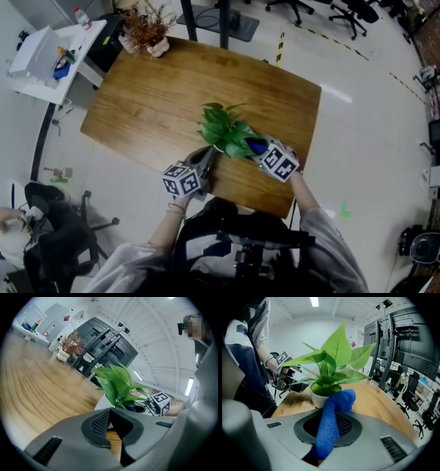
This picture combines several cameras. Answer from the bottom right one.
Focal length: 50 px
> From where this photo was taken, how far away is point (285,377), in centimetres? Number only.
16.5
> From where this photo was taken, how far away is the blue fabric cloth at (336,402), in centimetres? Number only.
10.4
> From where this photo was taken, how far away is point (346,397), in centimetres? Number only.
11.2
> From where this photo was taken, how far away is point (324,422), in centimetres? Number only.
6.9
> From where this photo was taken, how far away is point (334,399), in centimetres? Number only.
10.6
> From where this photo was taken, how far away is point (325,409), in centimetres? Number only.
9.2
